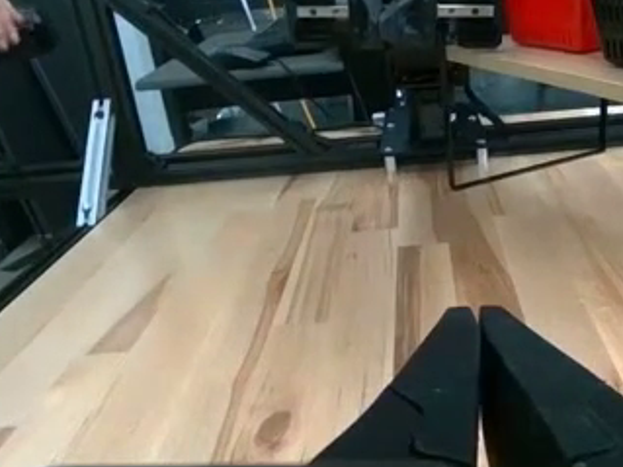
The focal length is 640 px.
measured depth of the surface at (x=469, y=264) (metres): 0.50
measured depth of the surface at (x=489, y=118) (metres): 0.75
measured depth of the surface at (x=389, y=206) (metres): 0.63
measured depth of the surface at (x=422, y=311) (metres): 0.44
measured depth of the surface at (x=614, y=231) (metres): 0.51
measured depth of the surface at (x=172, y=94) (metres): 0.86
